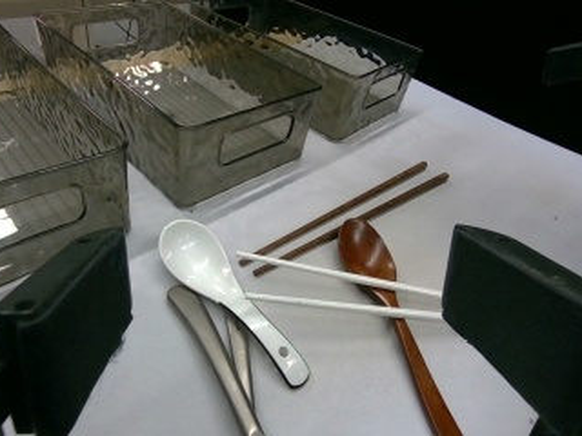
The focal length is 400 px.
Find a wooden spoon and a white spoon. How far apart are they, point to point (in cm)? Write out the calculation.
Wooden spoon: pixel (364, 255), depth ≈ 28.9 cm
White spoon: pixel (193, 255), depth ≈ 27.2 cm
Gap in the image plane ≈ 12.3 cm
Depth gap = 28.9 - 27.2 = 1.7 cm
Distance = √(gap in the image plane² + depth gap²) = √(12.3² + 1.7²) = 12.4 cm
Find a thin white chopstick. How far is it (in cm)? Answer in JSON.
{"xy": [359, 278], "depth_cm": 27.7}
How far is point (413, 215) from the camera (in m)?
0.36
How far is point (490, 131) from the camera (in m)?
0.52
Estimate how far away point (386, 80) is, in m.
0.43
